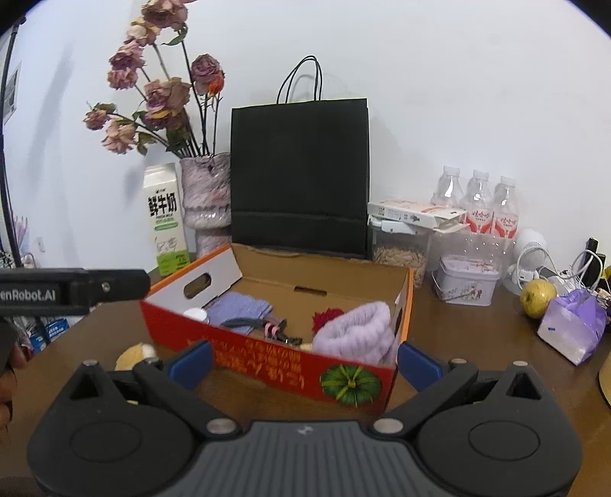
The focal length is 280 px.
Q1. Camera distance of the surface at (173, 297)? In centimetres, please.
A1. roughly 38.4 centimetres

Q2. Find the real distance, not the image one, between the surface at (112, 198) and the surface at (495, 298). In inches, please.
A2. roughly 42.1 inches

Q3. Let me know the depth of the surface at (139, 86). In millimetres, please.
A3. roughly 558 millimetres

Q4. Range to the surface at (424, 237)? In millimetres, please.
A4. roughly 443 millimetres

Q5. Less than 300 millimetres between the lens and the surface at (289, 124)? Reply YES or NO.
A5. NO

